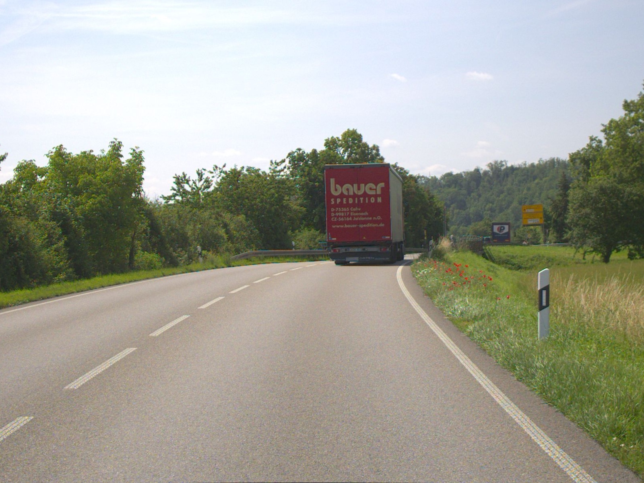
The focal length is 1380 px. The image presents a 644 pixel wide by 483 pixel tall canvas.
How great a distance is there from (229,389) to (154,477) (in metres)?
4.23

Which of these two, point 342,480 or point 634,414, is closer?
point 342,480

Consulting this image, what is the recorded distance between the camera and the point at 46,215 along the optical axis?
44.9 metres

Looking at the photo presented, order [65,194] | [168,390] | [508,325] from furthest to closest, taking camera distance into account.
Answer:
[65,194], [508,325], [168,390]

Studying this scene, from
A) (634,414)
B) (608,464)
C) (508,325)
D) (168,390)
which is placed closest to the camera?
(608,464)

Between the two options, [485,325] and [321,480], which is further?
[485,325]

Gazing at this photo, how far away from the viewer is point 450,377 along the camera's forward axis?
44.3 ft

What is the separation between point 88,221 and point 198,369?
1366 inches

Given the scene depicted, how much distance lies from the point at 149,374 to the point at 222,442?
169 inches

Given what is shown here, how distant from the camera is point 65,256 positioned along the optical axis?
43167mm

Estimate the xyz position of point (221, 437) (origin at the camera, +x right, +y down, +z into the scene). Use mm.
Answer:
(-709, 1373, 9709)

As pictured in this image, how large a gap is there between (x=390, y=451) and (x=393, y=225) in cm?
4400

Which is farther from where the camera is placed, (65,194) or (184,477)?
(65,194)

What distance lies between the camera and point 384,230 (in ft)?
174

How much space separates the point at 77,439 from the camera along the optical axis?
955cm

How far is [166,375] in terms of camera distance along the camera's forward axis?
1361 centimetres

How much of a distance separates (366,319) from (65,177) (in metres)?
34.4

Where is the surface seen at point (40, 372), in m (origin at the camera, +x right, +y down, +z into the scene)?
(-2.86, 1.32, 13.96)

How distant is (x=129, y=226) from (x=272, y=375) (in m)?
44.3

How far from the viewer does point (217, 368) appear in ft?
46.4

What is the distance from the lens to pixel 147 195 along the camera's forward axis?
186 ft

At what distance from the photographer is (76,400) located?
11643 millimetres

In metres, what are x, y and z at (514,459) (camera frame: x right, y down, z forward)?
(1.23, 1.39, 8.84)
